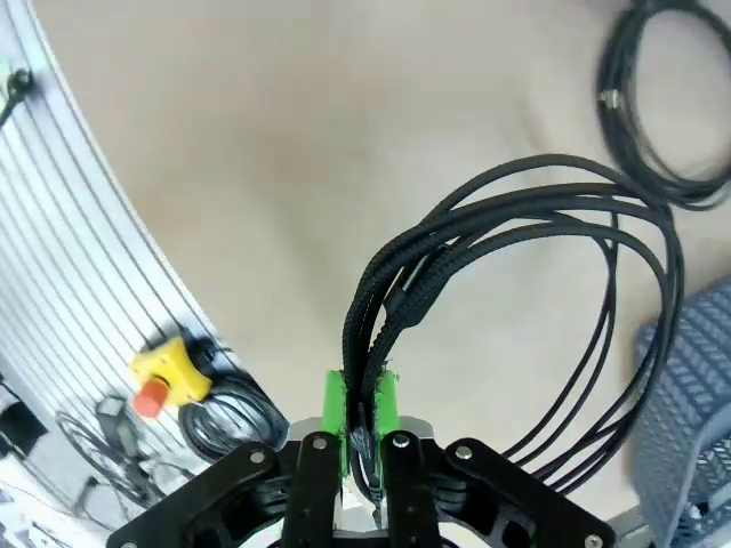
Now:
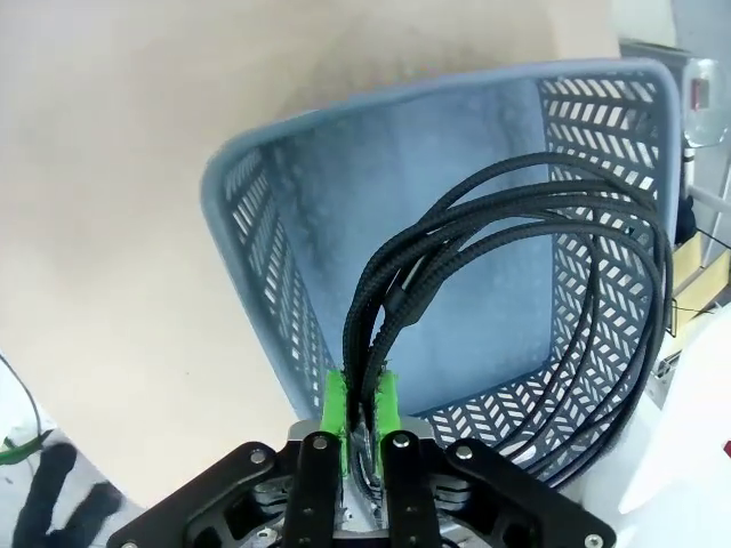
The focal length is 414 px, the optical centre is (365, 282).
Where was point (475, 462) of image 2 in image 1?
on the gripper
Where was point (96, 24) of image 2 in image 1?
[525, 254]
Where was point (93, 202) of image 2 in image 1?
[508, 390]
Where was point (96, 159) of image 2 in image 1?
[518, 361]
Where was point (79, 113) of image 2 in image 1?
[506, 328]
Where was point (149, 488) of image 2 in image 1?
out of view
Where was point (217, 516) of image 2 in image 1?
on the gripper
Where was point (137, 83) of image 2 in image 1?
[561, 304]
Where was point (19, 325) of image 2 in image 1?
hidden
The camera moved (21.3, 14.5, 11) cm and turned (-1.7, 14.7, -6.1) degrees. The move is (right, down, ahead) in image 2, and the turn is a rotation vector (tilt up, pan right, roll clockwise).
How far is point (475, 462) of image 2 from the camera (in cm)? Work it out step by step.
In image 1: it moves with the camera, so can't triangulate
Estimated depth ≈ 9.8 cm
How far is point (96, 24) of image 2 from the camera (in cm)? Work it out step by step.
In image 1: (525, 254)
Lens distortion: too large to triangulate
Estimated depth ≈ 18.6 cm
